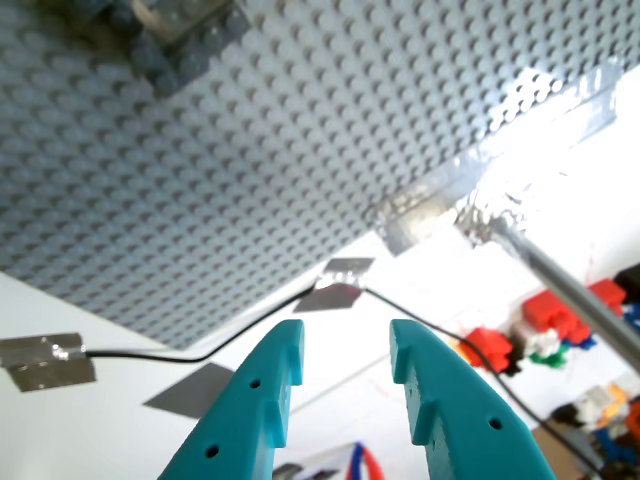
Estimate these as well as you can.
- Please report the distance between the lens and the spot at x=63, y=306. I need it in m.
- 0.167 metres
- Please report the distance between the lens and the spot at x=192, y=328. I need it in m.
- 0.200 metres
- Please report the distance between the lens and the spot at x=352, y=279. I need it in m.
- 0.218 metres
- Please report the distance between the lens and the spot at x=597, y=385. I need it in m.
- 0.665 metres
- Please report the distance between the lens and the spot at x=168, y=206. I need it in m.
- 0.143 metres
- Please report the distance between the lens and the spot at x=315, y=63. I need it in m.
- 0.122 metres
